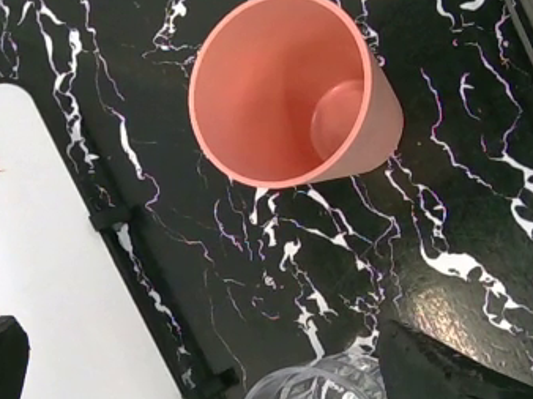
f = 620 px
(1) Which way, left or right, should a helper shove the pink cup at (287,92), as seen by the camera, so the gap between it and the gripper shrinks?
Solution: left
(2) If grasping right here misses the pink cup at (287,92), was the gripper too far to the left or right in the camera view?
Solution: left
